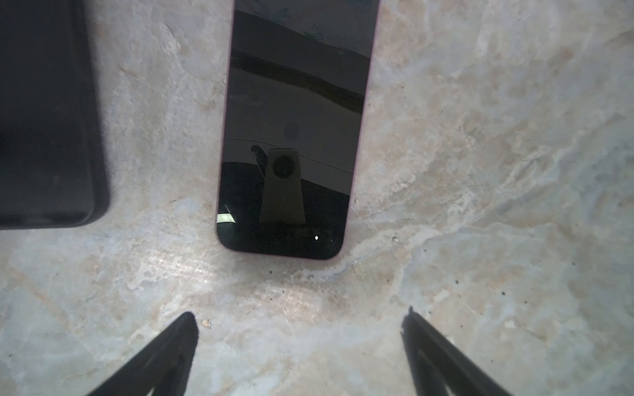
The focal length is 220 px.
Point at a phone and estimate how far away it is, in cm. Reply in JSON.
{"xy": [300, 44], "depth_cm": 11.9}
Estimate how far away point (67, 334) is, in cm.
12.4
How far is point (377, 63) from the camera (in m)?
0.123
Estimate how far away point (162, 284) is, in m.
0.126
